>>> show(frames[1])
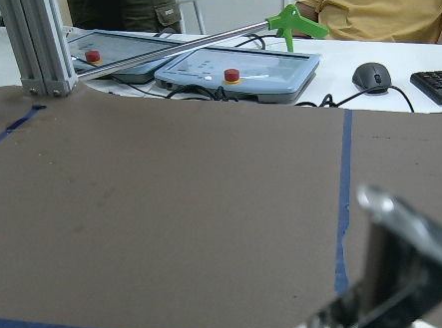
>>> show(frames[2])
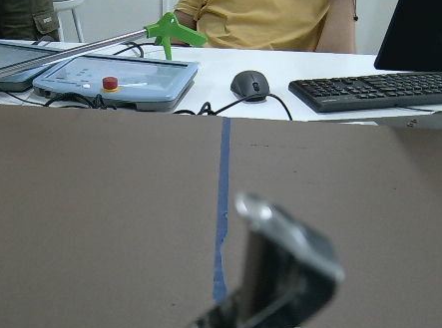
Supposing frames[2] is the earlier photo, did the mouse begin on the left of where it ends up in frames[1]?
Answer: yes
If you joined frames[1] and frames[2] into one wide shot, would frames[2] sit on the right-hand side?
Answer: yes
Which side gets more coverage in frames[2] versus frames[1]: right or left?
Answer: right
